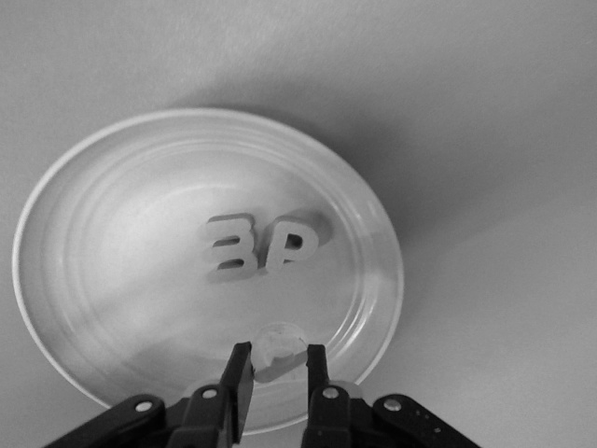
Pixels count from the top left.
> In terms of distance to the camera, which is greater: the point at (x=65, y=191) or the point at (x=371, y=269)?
The point at (x=371, y=269).
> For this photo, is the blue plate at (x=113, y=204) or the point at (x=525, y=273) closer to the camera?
The blue plate at (x=113, y=204).
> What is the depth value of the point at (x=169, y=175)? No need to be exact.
~179mm.
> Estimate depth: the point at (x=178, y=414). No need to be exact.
~112mm.
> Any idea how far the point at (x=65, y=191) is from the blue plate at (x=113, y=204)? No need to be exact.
~21mm.
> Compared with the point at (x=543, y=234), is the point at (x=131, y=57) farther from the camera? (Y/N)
N.
